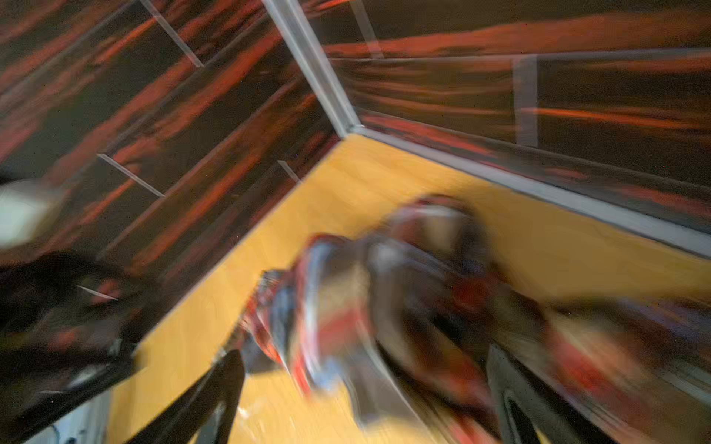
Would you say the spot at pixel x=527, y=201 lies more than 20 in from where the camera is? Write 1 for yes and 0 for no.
0
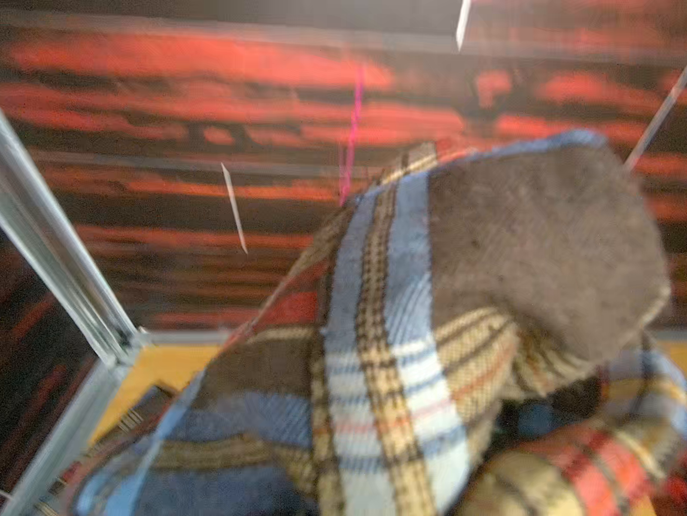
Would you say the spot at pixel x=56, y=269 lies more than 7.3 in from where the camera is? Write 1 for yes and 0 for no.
1
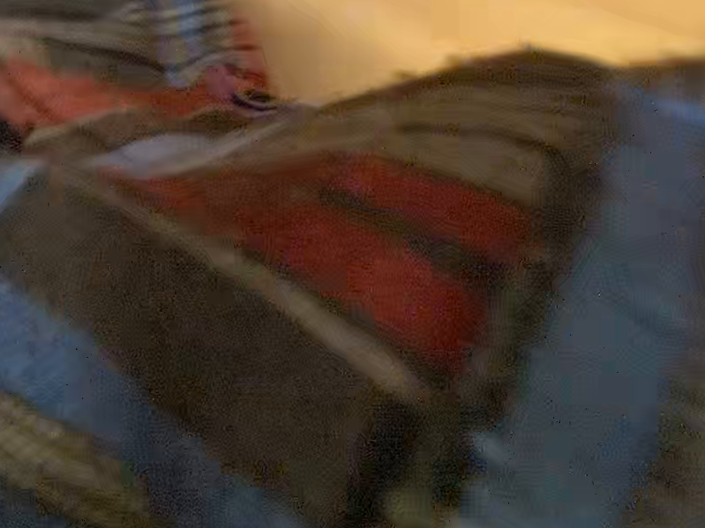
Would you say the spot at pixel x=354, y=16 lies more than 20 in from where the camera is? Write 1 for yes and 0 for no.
0
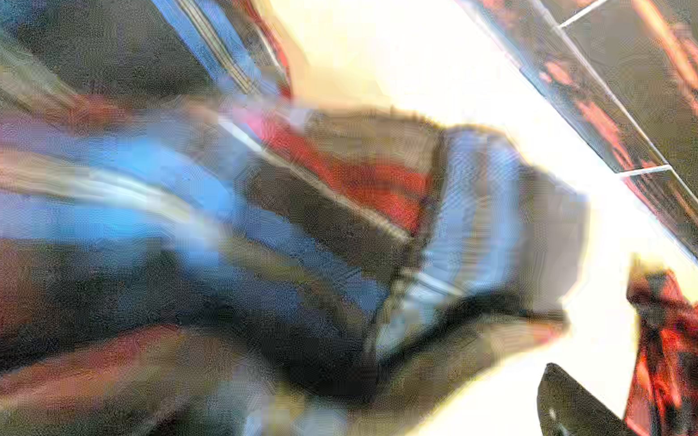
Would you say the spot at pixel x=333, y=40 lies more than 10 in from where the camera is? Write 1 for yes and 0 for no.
0
